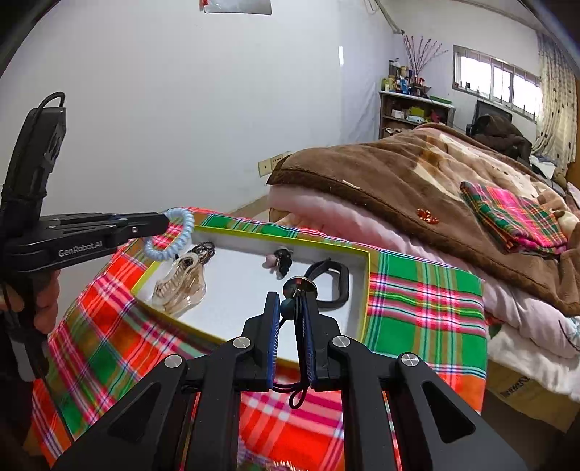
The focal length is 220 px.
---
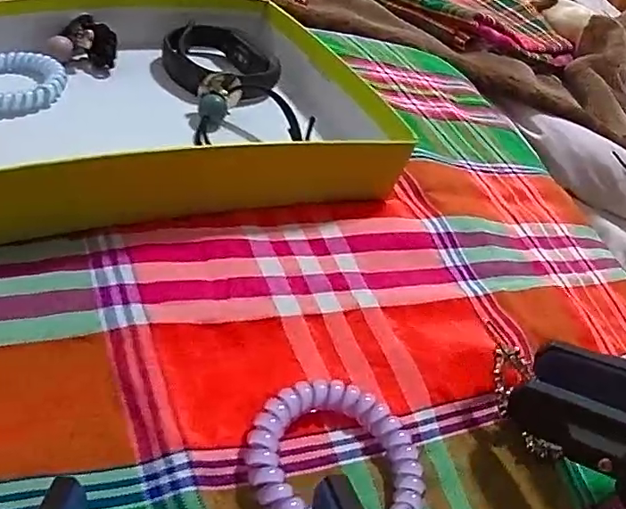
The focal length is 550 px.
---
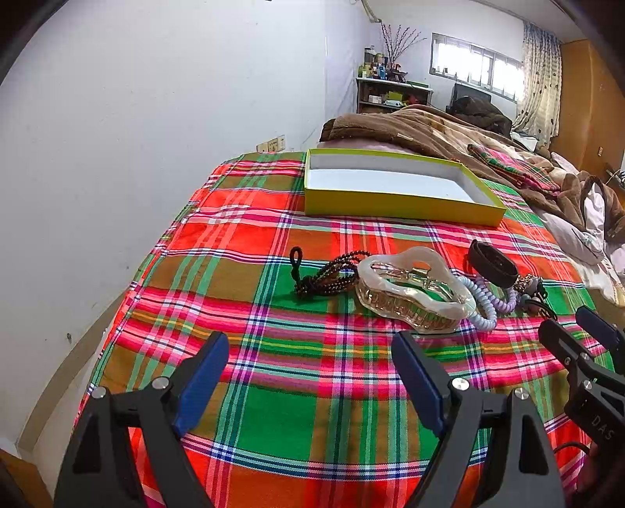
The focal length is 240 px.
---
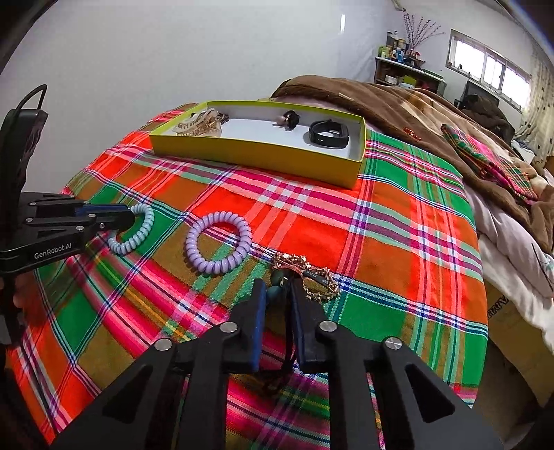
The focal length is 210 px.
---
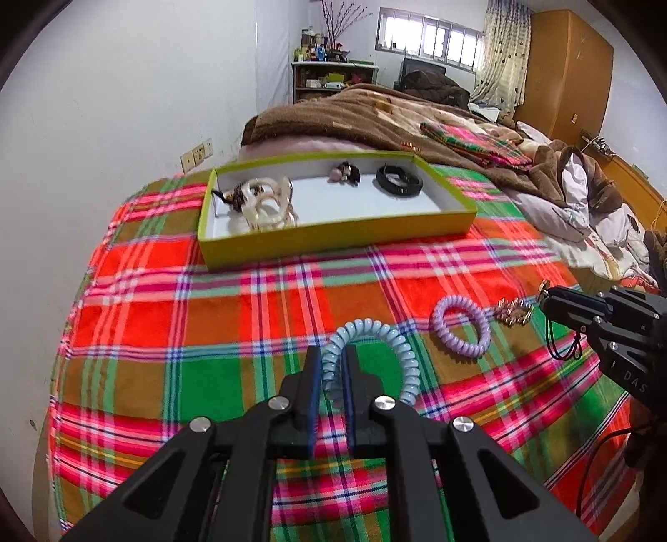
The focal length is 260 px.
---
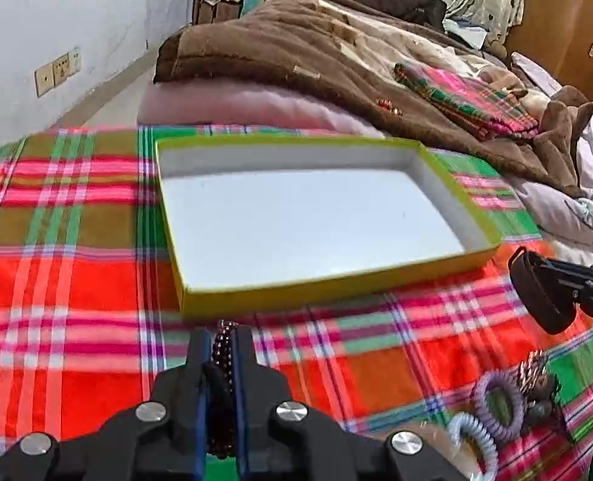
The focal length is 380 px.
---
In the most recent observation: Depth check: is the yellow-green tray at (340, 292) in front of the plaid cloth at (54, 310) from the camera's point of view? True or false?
false
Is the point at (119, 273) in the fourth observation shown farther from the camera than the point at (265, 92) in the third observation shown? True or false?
false
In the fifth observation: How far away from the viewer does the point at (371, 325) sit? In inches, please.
~5.4 inches
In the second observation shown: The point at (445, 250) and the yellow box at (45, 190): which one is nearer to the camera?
the yellow box at (45, 190)
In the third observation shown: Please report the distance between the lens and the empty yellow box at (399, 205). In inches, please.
~9.9 inches
